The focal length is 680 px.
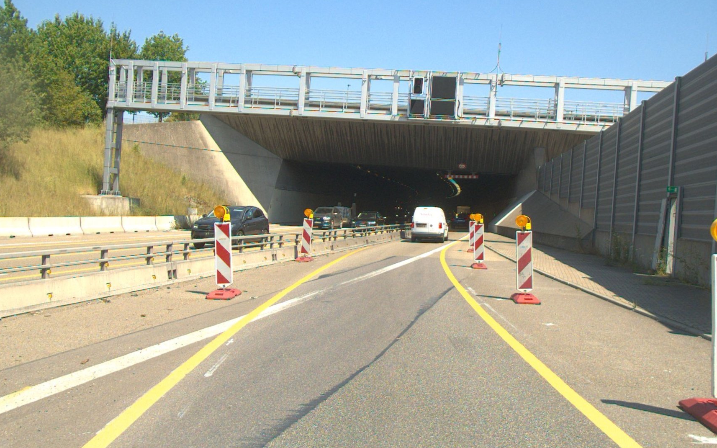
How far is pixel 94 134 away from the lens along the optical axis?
165 feet

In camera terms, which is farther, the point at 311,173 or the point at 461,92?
the point at 311,173

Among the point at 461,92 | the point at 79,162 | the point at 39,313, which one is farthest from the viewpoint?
the point at 79,162

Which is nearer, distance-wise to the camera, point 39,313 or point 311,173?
point 39,313

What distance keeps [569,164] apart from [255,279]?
30.0 metres

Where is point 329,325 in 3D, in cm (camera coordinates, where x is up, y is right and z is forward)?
(-131, -39, 918)

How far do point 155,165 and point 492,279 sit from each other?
41.7 m

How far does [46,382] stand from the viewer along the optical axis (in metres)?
5.93

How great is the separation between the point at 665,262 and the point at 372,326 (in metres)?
13.2

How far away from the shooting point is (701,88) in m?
17.4

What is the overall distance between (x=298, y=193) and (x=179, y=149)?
1579 centimetres

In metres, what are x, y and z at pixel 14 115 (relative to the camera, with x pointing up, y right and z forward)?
(5.32, -17.70, 34.44)

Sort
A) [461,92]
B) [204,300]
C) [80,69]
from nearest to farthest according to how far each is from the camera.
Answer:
[204,300] < [461,92] < [80,69]

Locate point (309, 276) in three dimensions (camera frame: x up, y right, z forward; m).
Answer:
(-1.15, -1.12, 15.53)

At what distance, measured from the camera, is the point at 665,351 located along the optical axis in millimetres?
8084

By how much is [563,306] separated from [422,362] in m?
5.30

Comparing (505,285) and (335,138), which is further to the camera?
(335,138)

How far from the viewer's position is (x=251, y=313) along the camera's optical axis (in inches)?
390

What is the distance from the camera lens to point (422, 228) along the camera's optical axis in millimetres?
35240

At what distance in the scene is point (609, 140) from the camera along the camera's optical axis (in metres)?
29.4

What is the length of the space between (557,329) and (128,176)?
140 ft

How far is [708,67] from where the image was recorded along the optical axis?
16943 mm

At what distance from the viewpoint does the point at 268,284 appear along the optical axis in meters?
13.9
